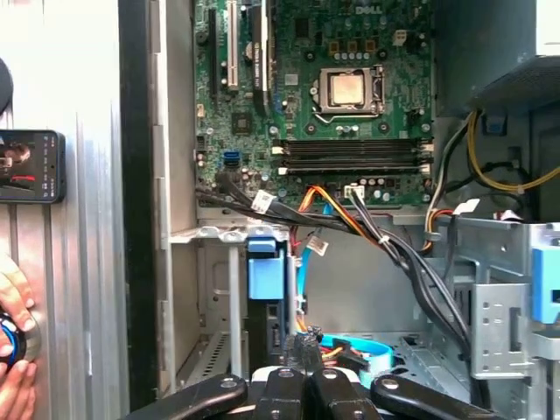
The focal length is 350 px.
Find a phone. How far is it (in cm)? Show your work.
Pixel: (31, 153)
Edge pixels: (32, 130), (32, 203)
Apparent span = 203 - 130 = 73 px
Real span ≈ 7.8 cm
Depth = focal length · real span / apparent span = 350 · 7.8 / 73 = 37.4 cm
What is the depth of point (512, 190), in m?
0.31
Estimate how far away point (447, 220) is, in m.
0.31
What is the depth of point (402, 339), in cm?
36.9
